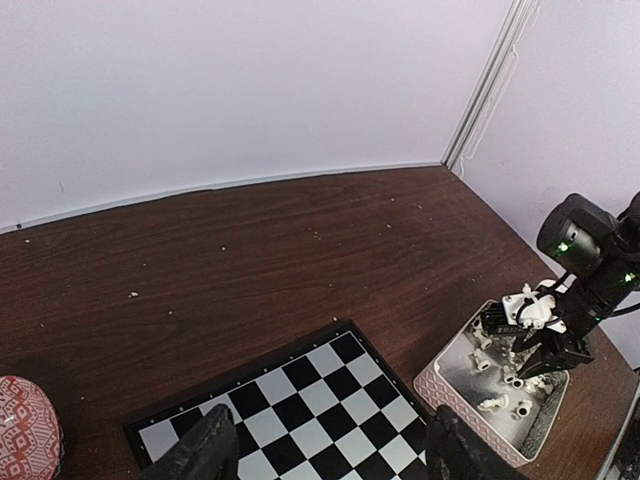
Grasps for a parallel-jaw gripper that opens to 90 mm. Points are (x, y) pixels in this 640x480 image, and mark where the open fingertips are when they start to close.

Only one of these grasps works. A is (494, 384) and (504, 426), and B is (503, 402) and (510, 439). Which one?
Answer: A

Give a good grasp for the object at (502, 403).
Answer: [[491, 385], [496, 422]]

